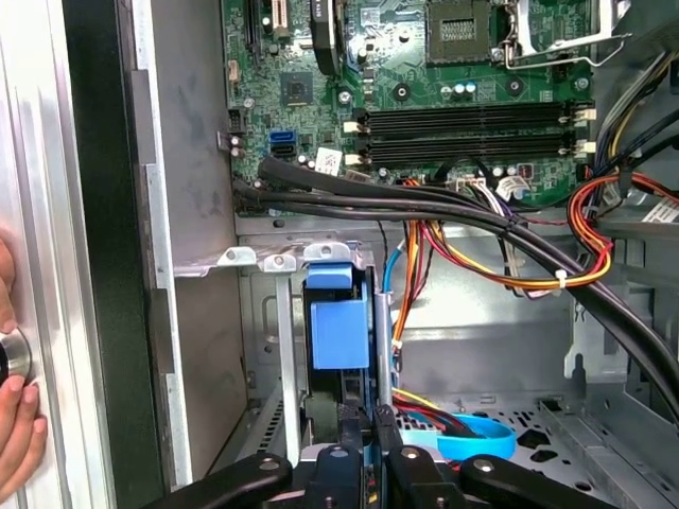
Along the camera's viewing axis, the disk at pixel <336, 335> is 16.0 centimetres out.
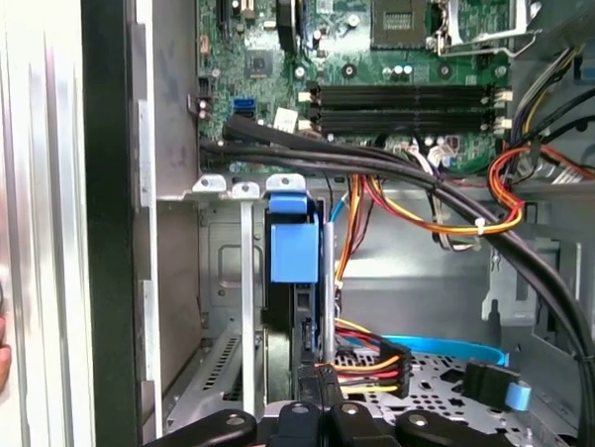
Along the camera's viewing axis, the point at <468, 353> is 19.8 centimetres out.
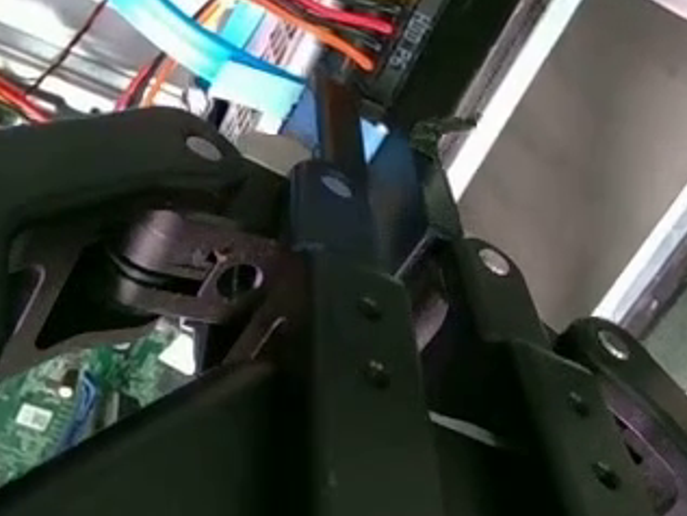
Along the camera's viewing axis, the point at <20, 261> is 8.7 centimetres out.
